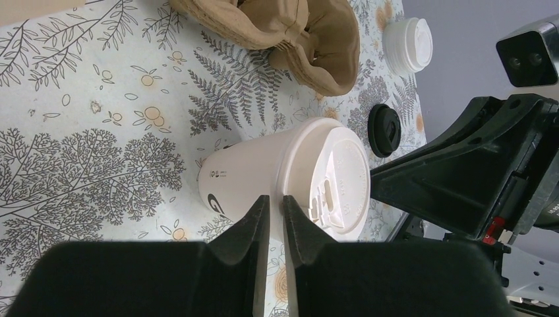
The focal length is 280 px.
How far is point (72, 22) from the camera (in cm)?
17.7
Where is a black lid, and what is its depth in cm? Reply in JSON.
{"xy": [385, 127], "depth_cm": 44.3}
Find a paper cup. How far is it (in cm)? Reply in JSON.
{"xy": [280, 164], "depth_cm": 15.9}
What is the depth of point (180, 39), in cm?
22.8
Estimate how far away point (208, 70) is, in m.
0.25
